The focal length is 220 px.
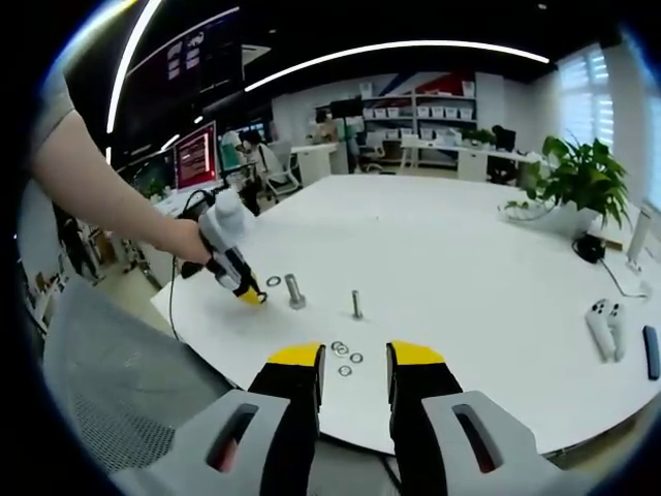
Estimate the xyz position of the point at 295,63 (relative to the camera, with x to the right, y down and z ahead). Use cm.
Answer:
(-112.5, -413.1, 348.1)

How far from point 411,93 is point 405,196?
5213 mm

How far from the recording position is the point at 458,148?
2481 mm

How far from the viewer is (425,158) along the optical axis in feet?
15.573

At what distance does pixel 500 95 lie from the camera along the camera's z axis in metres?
3.176

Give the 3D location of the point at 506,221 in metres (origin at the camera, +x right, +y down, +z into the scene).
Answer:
(0.535, -0.090, 0.585)

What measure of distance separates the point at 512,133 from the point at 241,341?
4.150 m

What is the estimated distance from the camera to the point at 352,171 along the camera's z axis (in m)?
4.303

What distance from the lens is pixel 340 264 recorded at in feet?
1.622

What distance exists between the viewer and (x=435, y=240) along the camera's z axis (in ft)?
1.755

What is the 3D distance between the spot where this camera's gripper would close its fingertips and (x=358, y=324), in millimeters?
223

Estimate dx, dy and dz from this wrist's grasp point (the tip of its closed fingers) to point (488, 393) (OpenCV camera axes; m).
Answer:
(0.175, 0.135, 0.067)

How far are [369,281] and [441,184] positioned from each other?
780 mm

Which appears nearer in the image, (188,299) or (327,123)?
(188,299)

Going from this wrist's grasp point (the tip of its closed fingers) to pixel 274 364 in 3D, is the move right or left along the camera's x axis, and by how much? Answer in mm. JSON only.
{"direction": "left", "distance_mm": 42}

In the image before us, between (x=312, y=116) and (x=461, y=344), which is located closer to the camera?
(x=461, y=344)

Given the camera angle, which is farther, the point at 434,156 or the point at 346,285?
the point at 434,156

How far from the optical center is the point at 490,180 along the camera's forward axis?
2.952 metres

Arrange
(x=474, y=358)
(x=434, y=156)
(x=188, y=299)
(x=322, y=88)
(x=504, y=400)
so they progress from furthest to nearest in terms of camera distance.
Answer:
(x=322, y=88) → (x=434, y=156) → (x=188, y=299) → (x=474, y=358) → (x=504, y=400)

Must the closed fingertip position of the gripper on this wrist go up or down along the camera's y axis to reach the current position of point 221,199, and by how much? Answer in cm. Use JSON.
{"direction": "up", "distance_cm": 12.1}

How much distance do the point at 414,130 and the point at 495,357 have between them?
221.44 inches

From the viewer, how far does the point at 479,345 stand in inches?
10.35

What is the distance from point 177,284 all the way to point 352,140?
422.8 cm

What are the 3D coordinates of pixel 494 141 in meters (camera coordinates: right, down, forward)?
(2.292, -1.668, 2.518)

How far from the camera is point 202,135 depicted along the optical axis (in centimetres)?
62.9

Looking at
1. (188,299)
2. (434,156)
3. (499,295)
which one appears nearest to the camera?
(499,295)

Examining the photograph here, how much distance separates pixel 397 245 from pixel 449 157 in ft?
16.382
